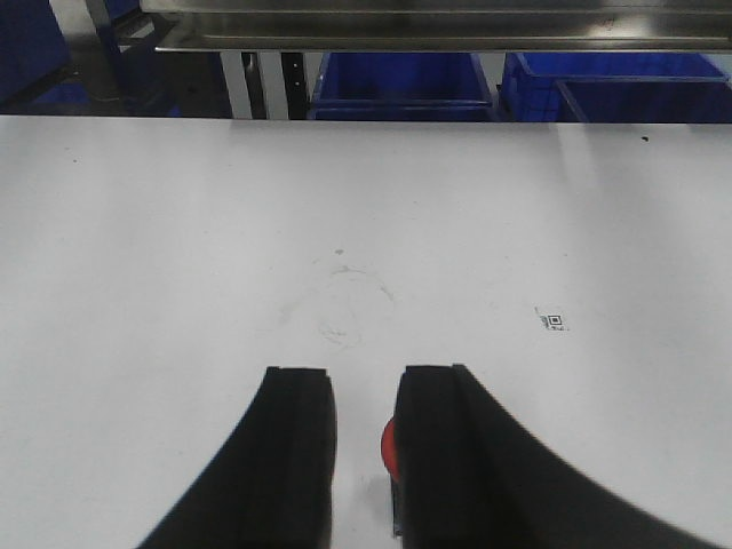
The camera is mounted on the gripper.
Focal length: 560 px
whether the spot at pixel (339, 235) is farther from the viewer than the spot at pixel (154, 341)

Yes

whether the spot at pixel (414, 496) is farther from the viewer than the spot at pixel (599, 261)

No

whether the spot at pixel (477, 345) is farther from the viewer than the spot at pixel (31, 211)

No

